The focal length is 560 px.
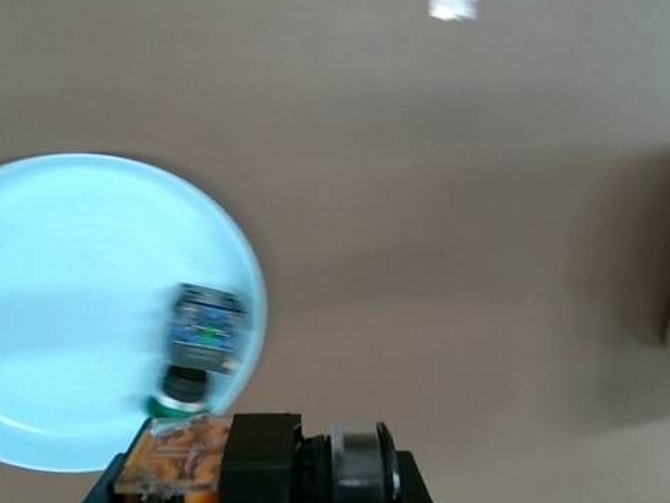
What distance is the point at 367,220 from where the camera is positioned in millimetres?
347

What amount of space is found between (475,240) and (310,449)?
27.4cm

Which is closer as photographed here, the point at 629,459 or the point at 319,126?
the point at 319,126

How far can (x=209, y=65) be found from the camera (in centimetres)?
28.4

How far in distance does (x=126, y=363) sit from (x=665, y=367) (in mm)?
455

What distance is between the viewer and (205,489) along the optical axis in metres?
0.121

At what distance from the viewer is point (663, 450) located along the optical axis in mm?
544

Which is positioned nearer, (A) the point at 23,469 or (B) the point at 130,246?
(B) the point at 130,246

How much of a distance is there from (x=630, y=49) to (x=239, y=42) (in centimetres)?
26.1

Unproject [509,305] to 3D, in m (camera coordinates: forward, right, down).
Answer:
(0.412, 0.127, 0.039)

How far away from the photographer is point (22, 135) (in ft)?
0.858

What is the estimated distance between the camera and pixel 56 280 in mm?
287

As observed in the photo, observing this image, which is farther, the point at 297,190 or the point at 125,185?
the point at 297,190

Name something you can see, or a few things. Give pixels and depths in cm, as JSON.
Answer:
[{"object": "orange switch", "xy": [182, 467], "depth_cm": 12.7}]

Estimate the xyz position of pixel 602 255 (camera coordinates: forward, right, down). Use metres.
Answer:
(0.429, 0.201, 0.003)

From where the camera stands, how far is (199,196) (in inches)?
11.37

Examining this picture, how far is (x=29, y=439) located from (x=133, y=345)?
79 millimetres

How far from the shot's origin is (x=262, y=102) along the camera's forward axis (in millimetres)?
300
